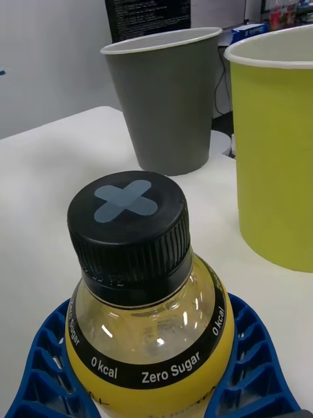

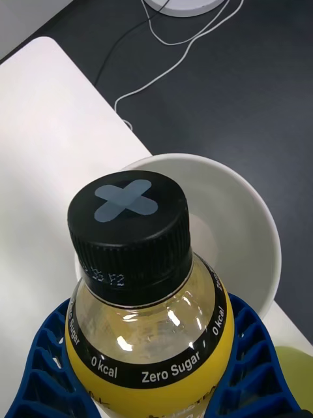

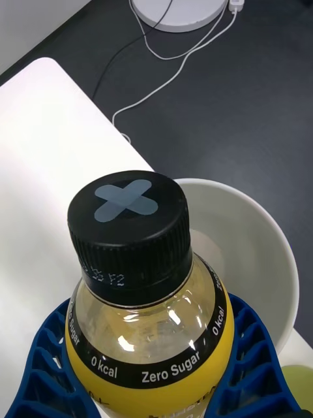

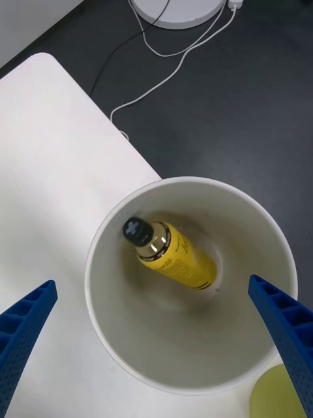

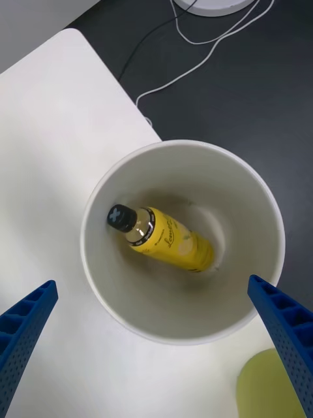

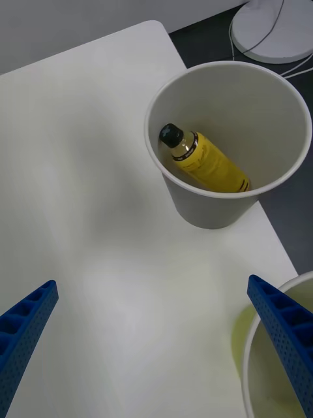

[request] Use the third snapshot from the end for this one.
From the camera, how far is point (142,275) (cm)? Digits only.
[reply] 46.7
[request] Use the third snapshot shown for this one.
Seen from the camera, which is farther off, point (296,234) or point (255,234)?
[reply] point (296,234)
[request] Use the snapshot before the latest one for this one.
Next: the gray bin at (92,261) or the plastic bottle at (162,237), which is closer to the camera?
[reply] gray bin
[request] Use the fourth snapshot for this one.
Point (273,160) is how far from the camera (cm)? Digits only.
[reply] 126.9
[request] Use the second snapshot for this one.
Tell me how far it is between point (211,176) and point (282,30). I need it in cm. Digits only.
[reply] 153.6
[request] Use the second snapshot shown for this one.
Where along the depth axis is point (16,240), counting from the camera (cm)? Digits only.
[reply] 52.2
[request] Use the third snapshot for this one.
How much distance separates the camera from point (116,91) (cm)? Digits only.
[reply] 142.4
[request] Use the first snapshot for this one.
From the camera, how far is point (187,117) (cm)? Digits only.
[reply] 43.9
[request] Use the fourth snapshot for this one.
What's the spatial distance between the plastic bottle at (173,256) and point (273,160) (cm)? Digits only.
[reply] 115.1
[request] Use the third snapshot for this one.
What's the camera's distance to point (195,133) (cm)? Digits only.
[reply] 133.3
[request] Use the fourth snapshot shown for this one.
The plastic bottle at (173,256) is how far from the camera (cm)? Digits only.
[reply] 31.8
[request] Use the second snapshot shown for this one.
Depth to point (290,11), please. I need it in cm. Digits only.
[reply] 136.6
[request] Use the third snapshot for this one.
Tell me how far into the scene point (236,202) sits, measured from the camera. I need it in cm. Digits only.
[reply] 28.1
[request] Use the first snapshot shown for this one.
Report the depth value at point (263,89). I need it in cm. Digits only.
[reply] 20.4
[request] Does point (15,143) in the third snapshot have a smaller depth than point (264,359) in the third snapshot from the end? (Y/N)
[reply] N
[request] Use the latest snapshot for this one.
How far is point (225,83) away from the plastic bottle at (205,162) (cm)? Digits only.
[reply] 12.2
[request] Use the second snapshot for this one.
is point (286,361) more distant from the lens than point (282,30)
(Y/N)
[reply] N
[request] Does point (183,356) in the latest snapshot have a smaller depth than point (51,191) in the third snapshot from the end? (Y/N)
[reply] Y
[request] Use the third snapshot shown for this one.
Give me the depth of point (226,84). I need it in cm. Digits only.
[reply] 137.0
